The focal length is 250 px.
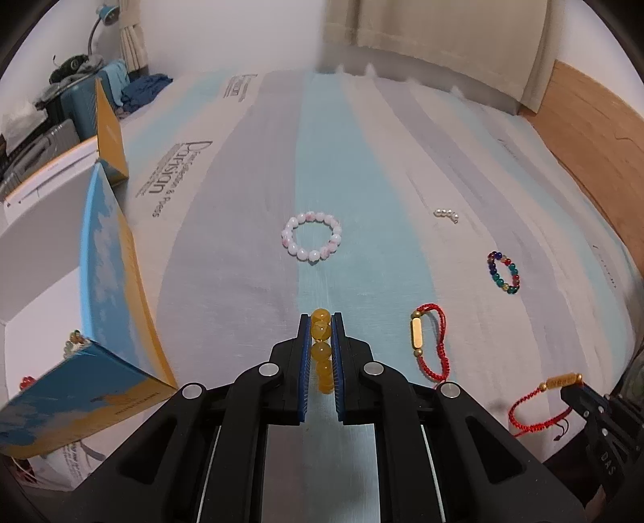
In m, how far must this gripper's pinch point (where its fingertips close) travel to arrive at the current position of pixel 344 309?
0.10

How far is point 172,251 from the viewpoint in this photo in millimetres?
252

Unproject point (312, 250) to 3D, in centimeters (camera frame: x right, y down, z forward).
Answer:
(-0.9, -1.6, 27.1)

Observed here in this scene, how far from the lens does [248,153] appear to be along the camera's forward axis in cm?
40.9

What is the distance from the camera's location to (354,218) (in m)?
0.31

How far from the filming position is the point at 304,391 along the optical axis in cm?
7.2

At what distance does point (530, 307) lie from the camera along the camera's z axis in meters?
0.24

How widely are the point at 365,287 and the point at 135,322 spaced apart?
21.5 cm

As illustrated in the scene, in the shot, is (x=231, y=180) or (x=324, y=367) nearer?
(x=324, y=367)

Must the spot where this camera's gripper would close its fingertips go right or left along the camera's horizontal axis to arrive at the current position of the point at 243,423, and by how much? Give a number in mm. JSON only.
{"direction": "left", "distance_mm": 19}

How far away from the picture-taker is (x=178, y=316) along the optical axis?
0.21 m

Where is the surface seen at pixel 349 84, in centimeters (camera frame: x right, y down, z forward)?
(11.6, -69.5, 76.9)

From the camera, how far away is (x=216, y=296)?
0.23 m

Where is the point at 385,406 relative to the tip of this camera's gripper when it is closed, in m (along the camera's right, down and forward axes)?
(0.018, 0.005, -0.071)

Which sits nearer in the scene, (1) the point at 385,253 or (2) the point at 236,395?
(2) the point at 236,395

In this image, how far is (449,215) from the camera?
33.5 cm

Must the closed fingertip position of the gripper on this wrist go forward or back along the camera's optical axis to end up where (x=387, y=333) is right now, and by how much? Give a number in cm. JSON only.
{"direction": "forward", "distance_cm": 8.9}

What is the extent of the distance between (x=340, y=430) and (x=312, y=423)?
0.02 meters

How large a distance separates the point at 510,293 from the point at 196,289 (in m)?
0.38

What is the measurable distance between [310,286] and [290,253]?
0.147ft

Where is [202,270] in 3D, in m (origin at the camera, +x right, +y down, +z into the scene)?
(-0.125, 0.006, 0.242)

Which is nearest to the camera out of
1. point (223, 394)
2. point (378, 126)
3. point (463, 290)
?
point (223, 394)

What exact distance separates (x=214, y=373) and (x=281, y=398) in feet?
0.48

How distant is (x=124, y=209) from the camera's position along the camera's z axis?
29.4cm

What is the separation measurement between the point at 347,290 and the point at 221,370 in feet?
0.46

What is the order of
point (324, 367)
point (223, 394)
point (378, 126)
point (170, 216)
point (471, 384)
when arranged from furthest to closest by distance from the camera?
1. point (378, 126)
2. point (170, 216)
3. point (471, 384)
4. point (324, 367)
5. point (223, 394)

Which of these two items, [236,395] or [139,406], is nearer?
[236,395]
